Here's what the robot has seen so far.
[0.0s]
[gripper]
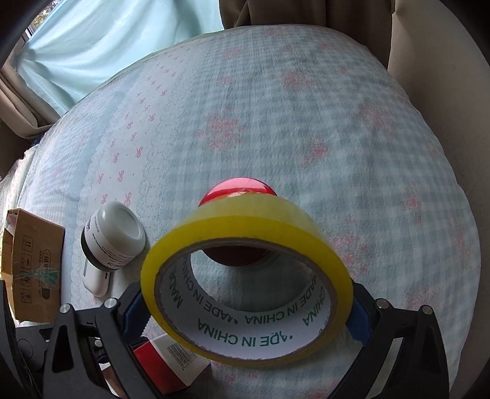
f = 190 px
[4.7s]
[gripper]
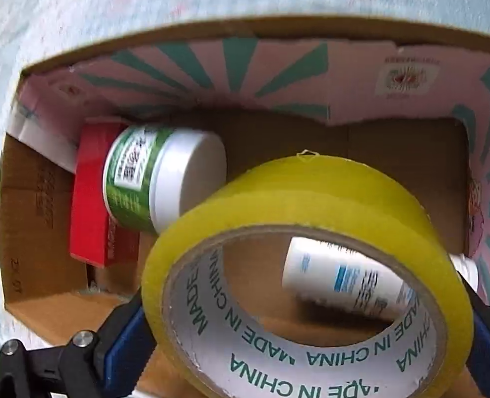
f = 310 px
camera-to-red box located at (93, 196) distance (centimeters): 19.9
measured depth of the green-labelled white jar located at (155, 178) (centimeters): 15.6
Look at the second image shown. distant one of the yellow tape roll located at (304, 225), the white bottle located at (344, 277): white bottle
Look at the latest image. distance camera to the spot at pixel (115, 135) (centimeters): 19.6
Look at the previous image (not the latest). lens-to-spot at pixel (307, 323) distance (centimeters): 8.8
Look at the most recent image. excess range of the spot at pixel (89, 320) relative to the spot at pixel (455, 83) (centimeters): 5.8
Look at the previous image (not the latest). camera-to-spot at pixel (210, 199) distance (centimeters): 11.4
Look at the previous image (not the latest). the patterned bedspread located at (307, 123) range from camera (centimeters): 16.2
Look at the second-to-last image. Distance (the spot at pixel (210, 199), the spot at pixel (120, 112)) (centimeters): 31.7
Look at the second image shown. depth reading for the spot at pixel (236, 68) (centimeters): 14.6
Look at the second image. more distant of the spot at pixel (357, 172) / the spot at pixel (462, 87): spot at pixel (462, 87)
